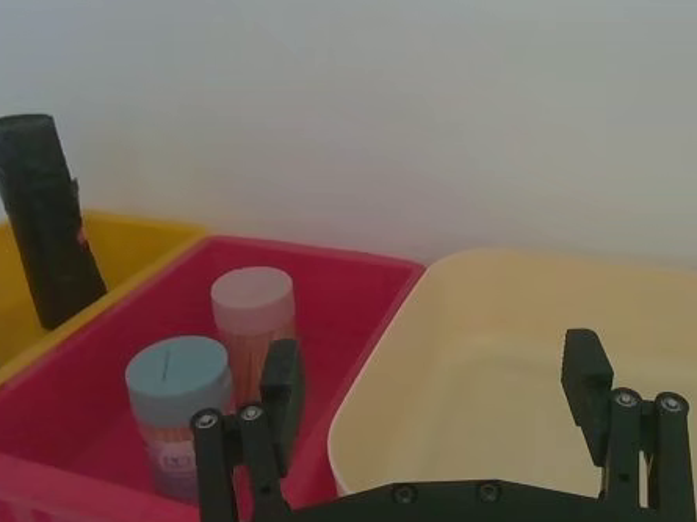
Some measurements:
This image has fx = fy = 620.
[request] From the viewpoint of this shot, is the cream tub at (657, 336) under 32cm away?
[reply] Nope.
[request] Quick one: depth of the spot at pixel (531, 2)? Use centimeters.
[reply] 36.9cm.
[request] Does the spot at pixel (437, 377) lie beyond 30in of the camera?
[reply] Nope.
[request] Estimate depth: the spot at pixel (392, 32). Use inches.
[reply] 16.3in.
